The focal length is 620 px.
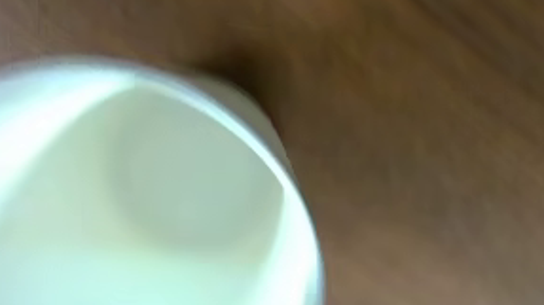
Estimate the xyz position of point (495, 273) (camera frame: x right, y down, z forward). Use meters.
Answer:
(0.072, 0.039, 0.191)

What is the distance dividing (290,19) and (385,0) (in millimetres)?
28

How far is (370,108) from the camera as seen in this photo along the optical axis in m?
0.184

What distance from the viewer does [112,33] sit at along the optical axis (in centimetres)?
18.6

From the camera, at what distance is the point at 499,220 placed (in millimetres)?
187

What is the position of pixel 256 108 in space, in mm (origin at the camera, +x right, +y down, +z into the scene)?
(-4, -13, 185)

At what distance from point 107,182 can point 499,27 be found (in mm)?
124

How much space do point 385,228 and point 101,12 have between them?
4.21 inches

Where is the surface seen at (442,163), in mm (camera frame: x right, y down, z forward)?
(52, 4, 185)

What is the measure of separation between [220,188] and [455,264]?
0.256ft

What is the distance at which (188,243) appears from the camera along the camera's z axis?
7.51 inches

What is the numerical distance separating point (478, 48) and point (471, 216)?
0.052m

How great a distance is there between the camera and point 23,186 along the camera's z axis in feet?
0.579

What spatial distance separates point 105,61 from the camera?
0.602 ft

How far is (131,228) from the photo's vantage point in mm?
189

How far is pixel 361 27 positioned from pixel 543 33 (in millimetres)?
53

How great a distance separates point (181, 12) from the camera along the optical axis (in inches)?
7.21

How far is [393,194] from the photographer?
0.619 ft
